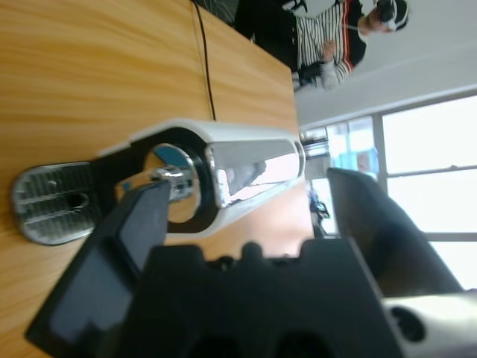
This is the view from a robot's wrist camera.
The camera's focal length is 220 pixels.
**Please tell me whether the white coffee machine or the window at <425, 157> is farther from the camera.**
the window

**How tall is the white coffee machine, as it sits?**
around 220 mm

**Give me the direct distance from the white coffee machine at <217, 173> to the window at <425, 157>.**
around 2429 mm

